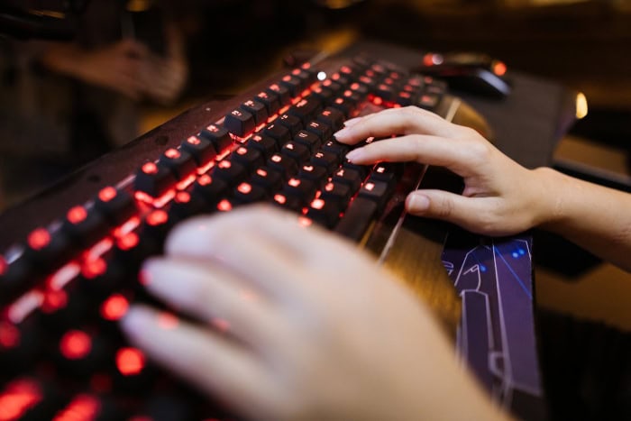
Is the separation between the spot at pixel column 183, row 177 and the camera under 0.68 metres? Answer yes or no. Yes
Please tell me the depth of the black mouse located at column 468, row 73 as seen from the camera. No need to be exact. 0.80 metres
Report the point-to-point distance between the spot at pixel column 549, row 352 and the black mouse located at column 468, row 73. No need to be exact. 0.34 metres
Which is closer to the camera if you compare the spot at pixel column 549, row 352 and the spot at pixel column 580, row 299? The spot at pixel column 549, row 352
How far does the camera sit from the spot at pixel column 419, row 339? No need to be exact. 0.37 metres
